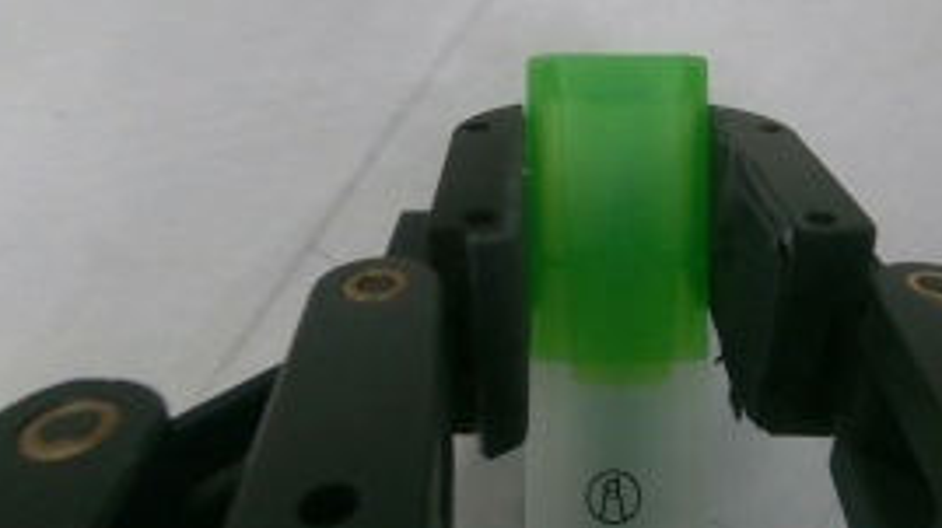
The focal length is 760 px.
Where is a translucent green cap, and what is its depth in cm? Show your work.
Location: (618, 106)
Edge pixels: (618, 57), (618, 382)
Apparent size = 382 − 57 = 325 px
True size ≈ 4.4 cm
Distance = focal length × true size / apparent size = 760 × 4.4 / 325 = 10.3 cm
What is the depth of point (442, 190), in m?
0.09
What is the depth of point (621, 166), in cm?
10.1
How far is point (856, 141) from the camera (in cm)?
13.0
